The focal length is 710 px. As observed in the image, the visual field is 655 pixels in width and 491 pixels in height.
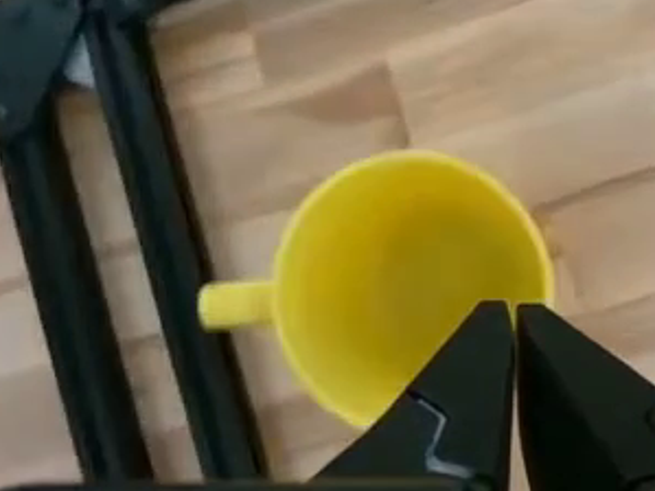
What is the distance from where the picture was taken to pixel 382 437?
0.066 m

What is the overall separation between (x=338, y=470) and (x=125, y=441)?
30.3 cm

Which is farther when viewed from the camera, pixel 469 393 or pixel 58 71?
pixel 58 71

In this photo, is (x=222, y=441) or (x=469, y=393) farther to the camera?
(x=222, y=441)

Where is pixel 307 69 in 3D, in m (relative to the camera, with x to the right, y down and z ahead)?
(-0.009, -0.083, 0.337)

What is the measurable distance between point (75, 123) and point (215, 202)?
7.6 cm

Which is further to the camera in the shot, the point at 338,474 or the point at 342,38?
the point at 342,38

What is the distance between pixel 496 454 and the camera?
2.45 inches

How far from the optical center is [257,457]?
336 mm

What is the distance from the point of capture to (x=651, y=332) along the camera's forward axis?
293 mm

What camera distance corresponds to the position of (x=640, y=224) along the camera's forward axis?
0.295 meters

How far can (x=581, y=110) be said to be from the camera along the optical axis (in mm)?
302

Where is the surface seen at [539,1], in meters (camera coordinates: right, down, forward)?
(0.096, -0.111, 0.307)

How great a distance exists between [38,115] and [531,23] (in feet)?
0.761

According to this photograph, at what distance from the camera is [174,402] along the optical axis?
34.4 cm

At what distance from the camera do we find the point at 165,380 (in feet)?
1.133

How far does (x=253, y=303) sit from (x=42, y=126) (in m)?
0.174

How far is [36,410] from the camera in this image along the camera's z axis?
0.365m

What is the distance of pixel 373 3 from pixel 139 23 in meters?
0.108

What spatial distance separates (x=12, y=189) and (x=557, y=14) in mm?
265

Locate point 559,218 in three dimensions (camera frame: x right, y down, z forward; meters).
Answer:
(0.103, -0.012, 0.305)
